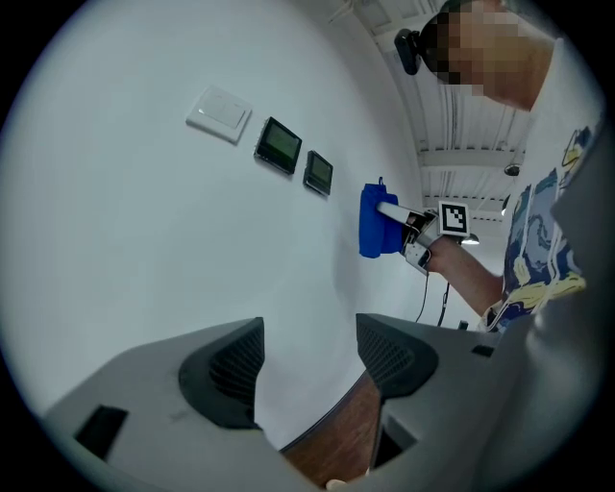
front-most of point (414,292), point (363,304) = point (363,304)
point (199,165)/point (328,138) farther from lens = point (328,138)
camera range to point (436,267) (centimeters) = 23.7
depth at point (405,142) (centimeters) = 108.5
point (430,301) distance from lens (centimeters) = 125.1
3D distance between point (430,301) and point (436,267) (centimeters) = 158.5
